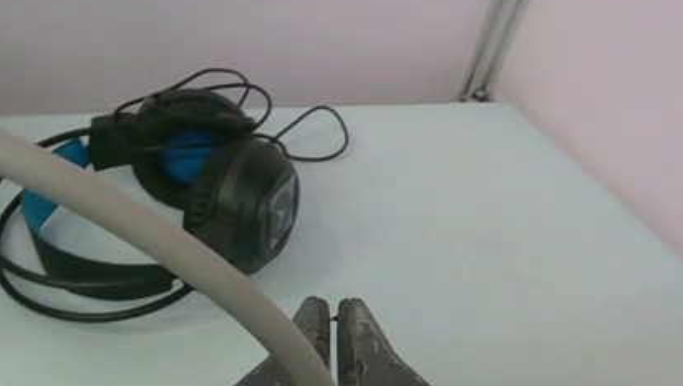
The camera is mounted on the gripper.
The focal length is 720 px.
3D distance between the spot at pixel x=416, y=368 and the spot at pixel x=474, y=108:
46 cm
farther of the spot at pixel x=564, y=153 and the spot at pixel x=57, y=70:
the spot at pixel x=564, y=153
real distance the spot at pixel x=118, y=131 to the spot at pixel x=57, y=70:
22 cm
